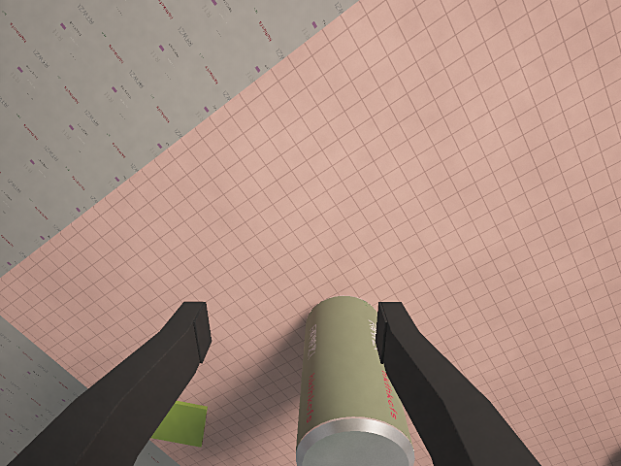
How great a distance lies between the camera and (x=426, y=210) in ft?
0.81

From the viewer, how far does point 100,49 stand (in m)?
0.75

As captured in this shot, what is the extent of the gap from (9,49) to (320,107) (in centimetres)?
95.2

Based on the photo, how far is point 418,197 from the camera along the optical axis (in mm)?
244

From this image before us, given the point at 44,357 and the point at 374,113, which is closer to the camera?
the point at 374,113

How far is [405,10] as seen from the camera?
0.20m

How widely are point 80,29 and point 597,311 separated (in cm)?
103.7

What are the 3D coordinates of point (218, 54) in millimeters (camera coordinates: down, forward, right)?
(-408, 747, -210)

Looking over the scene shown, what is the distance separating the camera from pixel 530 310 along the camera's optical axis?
0.911 feet

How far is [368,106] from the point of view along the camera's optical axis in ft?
0.72

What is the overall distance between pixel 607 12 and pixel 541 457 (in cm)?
40.8

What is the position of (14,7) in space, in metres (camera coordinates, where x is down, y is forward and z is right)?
(-0.502, 0.725, -0.660)

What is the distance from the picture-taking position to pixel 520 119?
0.723 feet

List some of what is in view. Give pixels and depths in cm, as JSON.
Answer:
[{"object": "can", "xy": [347, 392], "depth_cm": 18.4}, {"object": "tile", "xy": [183, 424], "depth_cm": 34.3}]

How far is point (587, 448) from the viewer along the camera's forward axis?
1.114 ft

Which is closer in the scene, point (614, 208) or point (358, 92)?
point (358, 92)

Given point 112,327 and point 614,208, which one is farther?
point 112,327

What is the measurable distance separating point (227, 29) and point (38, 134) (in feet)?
1.83
